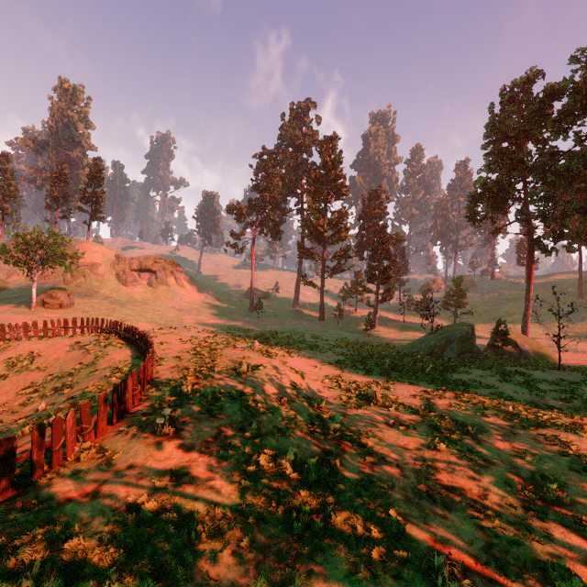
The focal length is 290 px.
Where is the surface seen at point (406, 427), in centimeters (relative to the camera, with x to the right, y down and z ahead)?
(420, 498, 1088)

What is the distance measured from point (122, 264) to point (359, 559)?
58.9 m

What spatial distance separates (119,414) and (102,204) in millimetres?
60416

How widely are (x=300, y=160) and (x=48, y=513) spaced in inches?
2326

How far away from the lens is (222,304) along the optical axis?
183 feet

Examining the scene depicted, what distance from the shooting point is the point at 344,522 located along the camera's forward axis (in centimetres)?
611

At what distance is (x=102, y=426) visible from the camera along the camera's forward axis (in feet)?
28.0

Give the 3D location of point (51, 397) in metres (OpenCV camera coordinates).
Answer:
(-11.61, 5.00, 14.10)

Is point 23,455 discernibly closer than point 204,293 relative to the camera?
Yes

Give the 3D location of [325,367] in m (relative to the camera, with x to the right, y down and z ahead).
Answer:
(2.19, 5.11, 20.30)

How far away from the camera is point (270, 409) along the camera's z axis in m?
10.6

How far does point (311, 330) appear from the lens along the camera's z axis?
42.4 m

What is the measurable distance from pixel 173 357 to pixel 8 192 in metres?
65.9

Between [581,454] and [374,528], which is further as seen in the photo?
[581,454]

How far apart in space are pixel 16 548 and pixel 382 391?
46.3ft

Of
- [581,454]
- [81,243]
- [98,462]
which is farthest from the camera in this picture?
[81,243]

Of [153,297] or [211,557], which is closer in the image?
[211,557]

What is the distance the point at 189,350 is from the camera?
57.2 ft

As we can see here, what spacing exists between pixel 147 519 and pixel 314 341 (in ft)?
85.7

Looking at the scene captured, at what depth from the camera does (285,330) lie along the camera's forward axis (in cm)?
4019

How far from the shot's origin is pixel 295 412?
11.1 metres

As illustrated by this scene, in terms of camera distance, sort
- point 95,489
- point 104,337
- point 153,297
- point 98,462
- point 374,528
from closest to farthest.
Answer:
point 374,528, point 95,489, point 98,462, point 104,337, point 153,297

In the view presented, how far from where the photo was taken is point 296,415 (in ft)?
35.5
